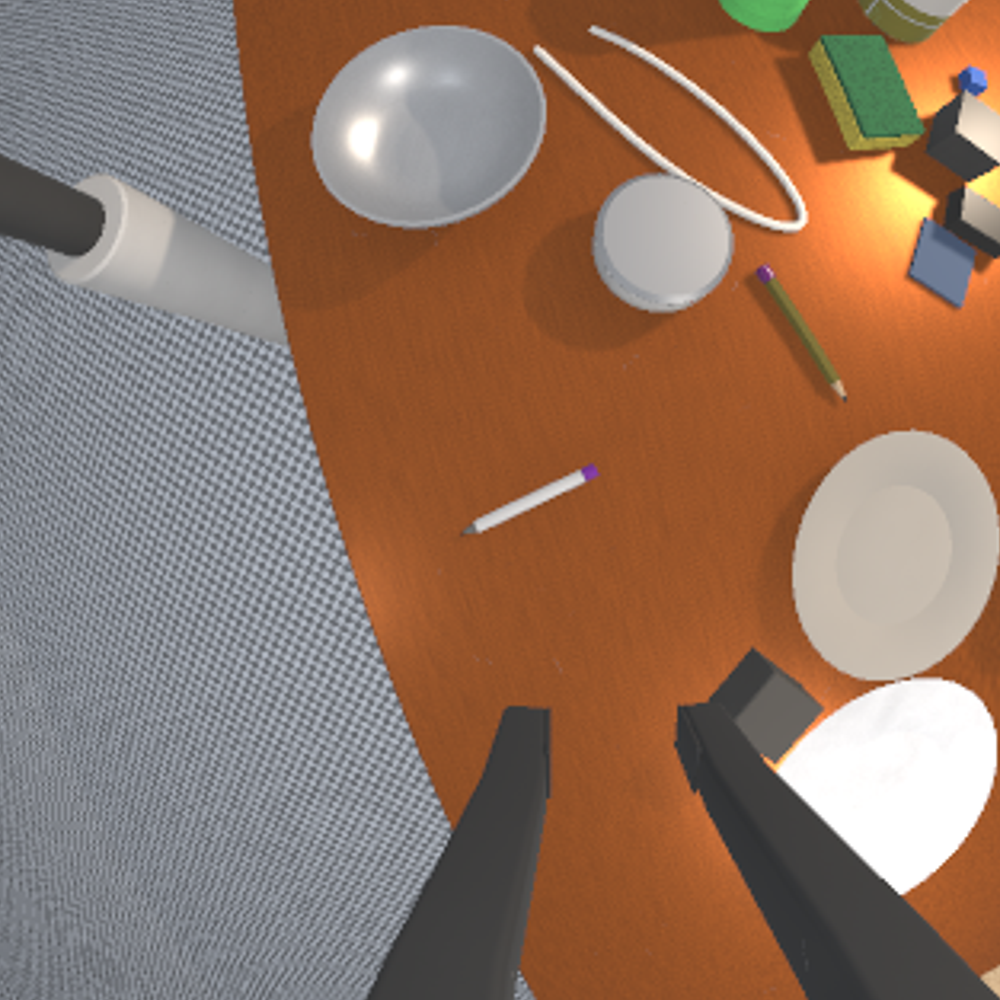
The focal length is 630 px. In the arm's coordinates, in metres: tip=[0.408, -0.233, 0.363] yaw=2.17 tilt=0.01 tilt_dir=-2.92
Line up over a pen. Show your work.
Pen: pixel (531, 500)
Going straight down, the gripper lands at: (570, 530)
Error right in the picture ≈ -0.025 m
Error up in the picture ≈ 0.021 m
Picture right, in the arm's axes = (cos(yaw), sin(yaw)) = (cos(2.17), sin(2.17)) = (-0.564, 0.826)
Picture up, in the arm's axes = (-sin(yaw), cos(yaw)) = (-0.826, -0.564)
Move = error right × picture right + error up × picture up = -0.025 × (-0.564, 0.826) + 0.021 × (-0.826, -0.564) = (-0.003, -0.032) m
Goal = tip + move = (0.408, -0.233) + (-0.003, -0.032) = (0.405, -0.265) m
Length of the move = √((-0.003)² + (-0.032)²) = 0.032 m
Lined up already (within 0.02 m)? 0.032 ≥ 0.02, so no
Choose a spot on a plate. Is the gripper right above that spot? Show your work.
Plate: pixel (896, 557)
Going straight down, the gripper lands at: (570, 530)
Error right in the picture ≈ 0.234 m
Error up in the picture ≈ -0.021 m
Picture right, in the arm's axes = (cos(yaw), sin(yaw)) = (cos(2.17), sin(2.17)) = (-0.564, 0.826)
Picture up, in the arm's axes = (-sin(yaw), cos(yaw)) = (-0.826, -0.564)
Move = error right × picture right + error up × picture up = 0.234 × (-0.564, 0.826) + (-0.021) × (-0.826, -0.564) = (-0.115, 0.205) m
Goal = tip + move = (0.408, -0.233) + (-0.115, 0.205) = (0.293, -0.028) m
Length of the move = √((-0.115)² + 0.205²) = 0.235 m
Lined up (within 0.02 m)? 0.235 ≥ 0.02, so no
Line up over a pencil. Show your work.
Pencil: pixel (800, 330)
Going straight down, the gripper lands at: (570, 530)
Error right in the picture ≈ 0.151 m
Error up in the picture ≈ 0.132 m
Picture right, in the arm's axes = (cos(yaw), sin(yaw)) = (cos(2.17), sin(2.17)) = (-0.564, 0.826)
Picture up, in the arm's axes = (-sin(yaw), cos(yaw)) = (-0.826, -0.564)
Move = error right × picture right + error up × picture up = 0.151 × (-0.564, 0.826) + 0.132 × (-0.826, -0.564) = (-0.194, 0.050) m
Goal = tip + move = (0.408, -0.233) + (-0.194, 0.050) = (0.214, -0.183) m
Length of the move = √((-0.194)² + 0.050²) = 0.200 m
Lined up already (within 0.02 m)? 0.200 ≥ 0.02, so no
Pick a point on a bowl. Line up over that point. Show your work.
Bowl: pixel (429, 126)
Going straight down, the gripper lands at: (570, 530)
Error right in the picture ≈ -0.095 m
Error up in the picture ≈ 0.273 m
Picture right, in the arm's axes = (cos(yaw), sin(yaw)) = (cos(2.17), sin(2.17)) = (-0.564, 0.826)
Picture up, in the arm's axes = (-sin(yaw), cos(yaw)) = (-0.826, -0.564)
Move = error right × picture right + error up × picture up = -0.095 × (-0.564, 0.826) + 0.273 × (-0.826, -0.564) = (-0.172, -0.232) m
Goal = tip + move = (0.408, -0.233) + (-0.172, -0.232) = (0.236, -0.465) m
Length of the move = √((-0.172)² + (-0.232)²) = 0.289 m
Lined up already (within 0.02 m)? 0.289 ≥ 0.02, so no
